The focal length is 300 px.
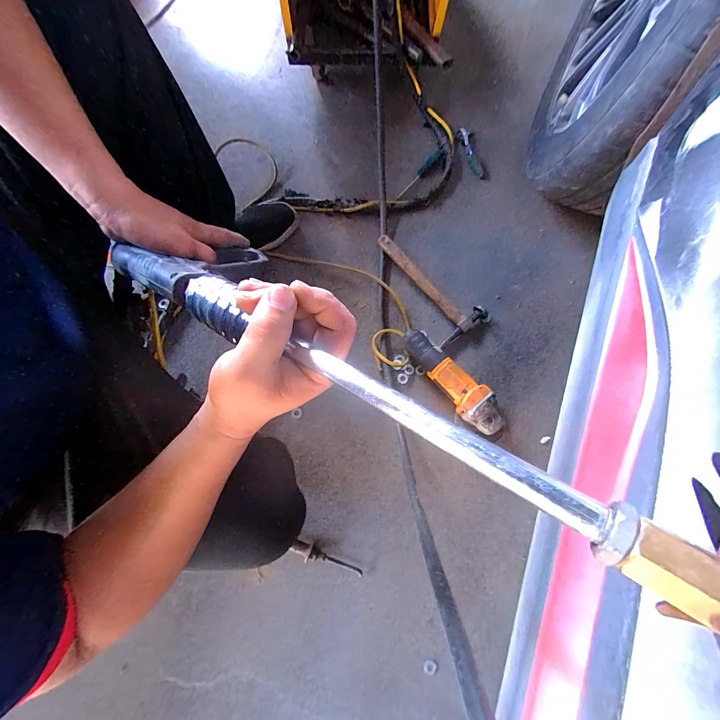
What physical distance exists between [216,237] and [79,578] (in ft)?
1.205

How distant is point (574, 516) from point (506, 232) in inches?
32.15

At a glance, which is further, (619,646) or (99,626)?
(99,626)

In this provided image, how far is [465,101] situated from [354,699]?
1485mm

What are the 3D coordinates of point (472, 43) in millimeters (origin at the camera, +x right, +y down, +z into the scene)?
(339, -950, 906)

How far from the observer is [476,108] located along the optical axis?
0.889m

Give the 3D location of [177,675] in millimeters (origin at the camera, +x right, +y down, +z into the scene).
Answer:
(-344, 597, 571)

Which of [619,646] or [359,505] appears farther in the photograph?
[359,505]

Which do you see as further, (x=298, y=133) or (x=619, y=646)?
(x=298, y=133)

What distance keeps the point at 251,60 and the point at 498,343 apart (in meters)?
1.686

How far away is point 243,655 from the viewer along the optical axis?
57.3 centimetres

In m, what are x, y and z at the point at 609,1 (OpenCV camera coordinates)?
(0.538, -0.772, 0.650)

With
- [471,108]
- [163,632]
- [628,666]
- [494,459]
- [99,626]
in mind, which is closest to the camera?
[494,459]

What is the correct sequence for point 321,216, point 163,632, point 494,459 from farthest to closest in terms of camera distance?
point 321,216 → point 163,632 → point 494,459

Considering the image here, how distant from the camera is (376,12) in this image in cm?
70.5

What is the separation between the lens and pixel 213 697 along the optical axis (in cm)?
56.0

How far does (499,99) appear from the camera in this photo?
2.937 ft

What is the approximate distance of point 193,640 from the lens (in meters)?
0.580

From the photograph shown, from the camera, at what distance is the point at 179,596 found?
1.928 ft

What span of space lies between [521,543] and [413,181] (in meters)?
0.886

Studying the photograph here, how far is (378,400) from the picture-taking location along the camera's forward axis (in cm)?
18.2

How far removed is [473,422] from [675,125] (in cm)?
47.8

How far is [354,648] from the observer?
0.576 metres
